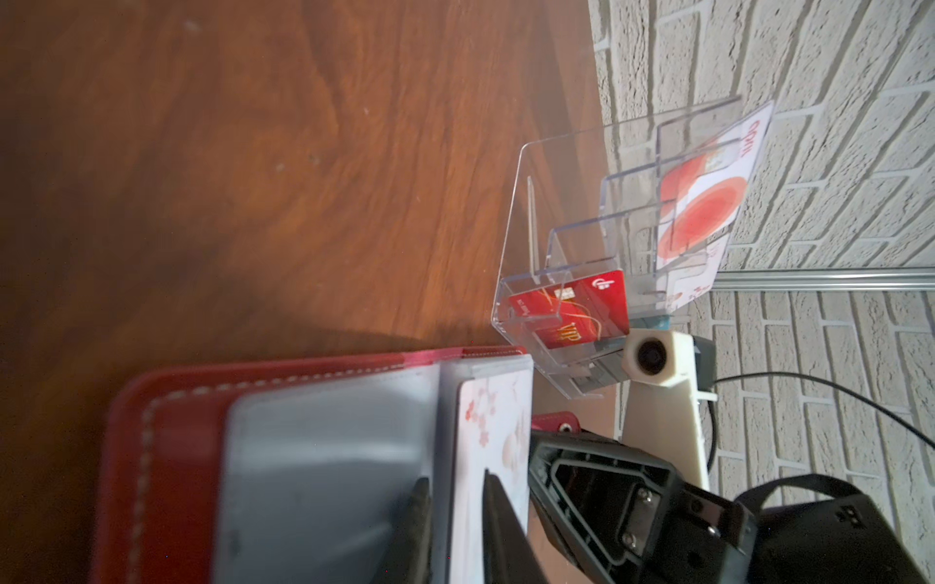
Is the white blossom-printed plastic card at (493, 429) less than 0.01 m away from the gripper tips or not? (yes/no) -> no
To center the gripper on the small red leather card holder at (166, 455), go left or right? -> left
